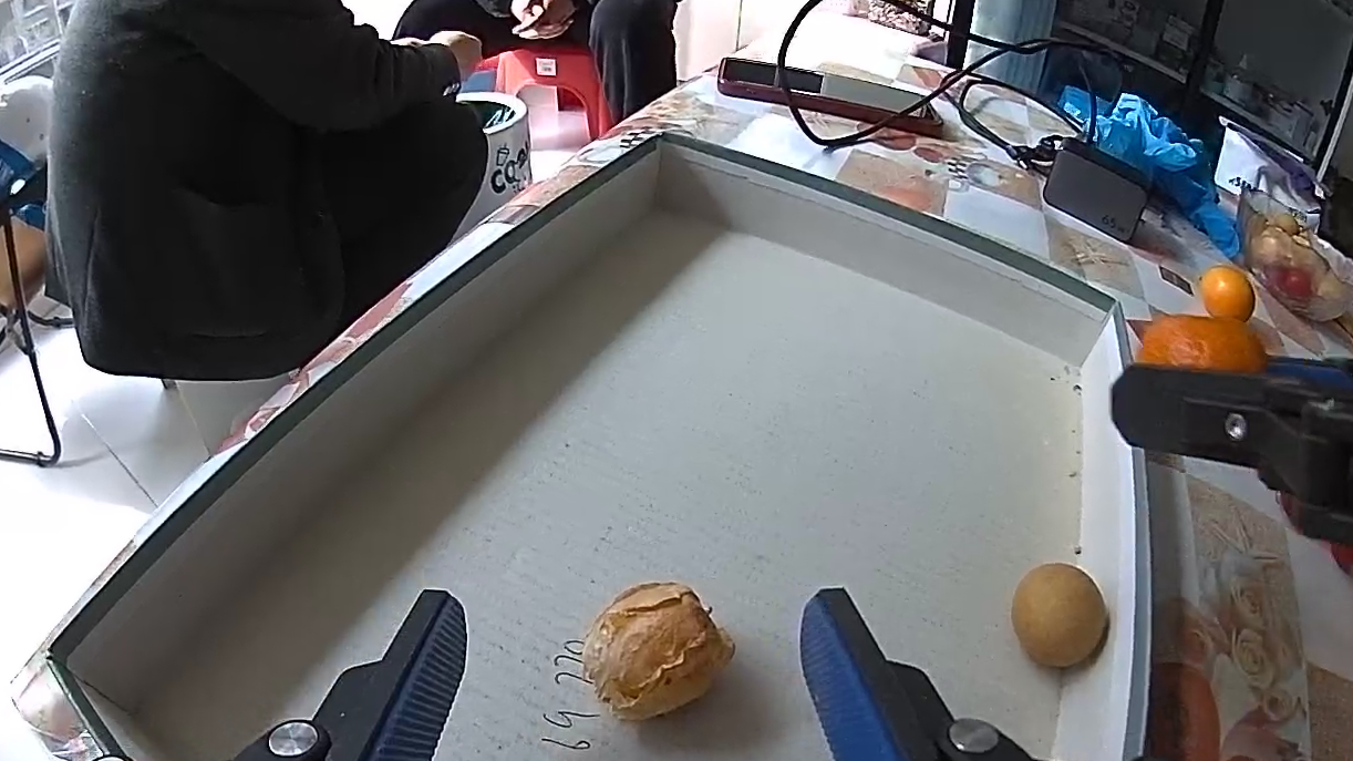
Input: If the smooth round tan fruit at (1059, 613) is dragged toward the wrinkled tan fruit at (657, 648), which side of the smooth round tan fruit at (1059, 613) leads, left or right?
Output: left
Input: Suppose a gust pushed the wrinkled tan fruit at (657, 648) rightward in the camera's view. Would that bring it nearer to the smooth round tan fruit at (1059, 613) side to side?
Output: yes
Input: Does the right side of the frame lie nearer to the shallow white tray at (881, 230) than the left side does?
Output: yes
